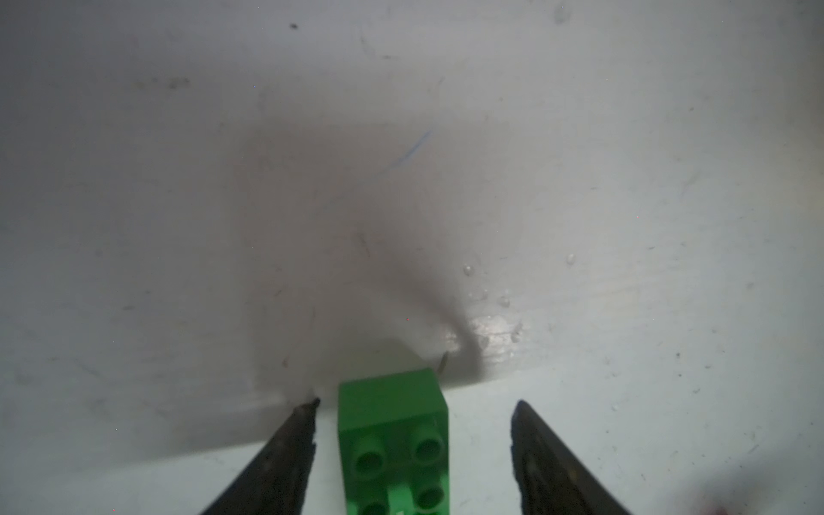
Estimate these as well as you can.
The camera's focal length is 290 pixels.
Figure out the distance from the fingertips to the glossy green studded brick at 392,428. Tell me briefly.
The glossy green studded brick at 392,428 lies roughly 2.1 cm from the fingertips.

